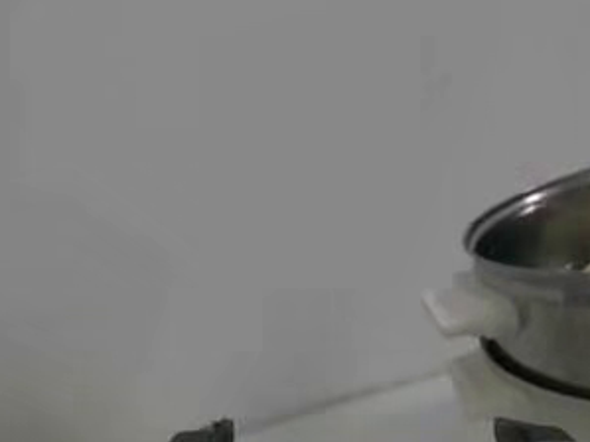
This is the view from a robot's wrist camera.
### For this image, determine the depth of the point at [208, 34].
69.3 centimeters.

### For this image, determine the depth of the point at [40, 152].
71.5 centimeters.

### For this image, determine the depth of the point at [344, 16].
68.8 centimeters.

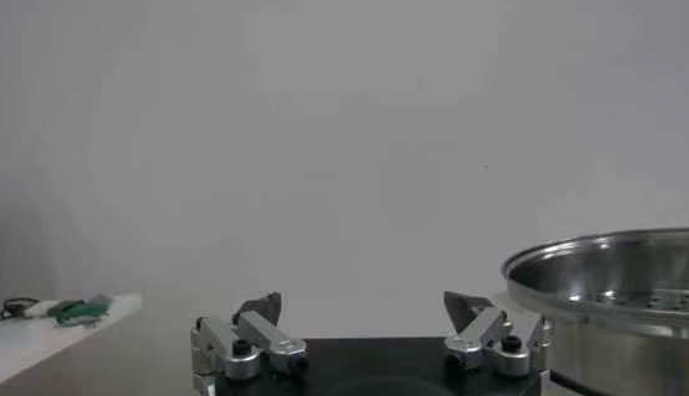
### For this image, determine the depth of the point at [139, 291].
72.8 centimeters.

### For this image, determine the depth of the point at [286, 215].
70.5 centimeters.

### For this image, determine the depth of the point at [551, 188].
67.2 centimeters.

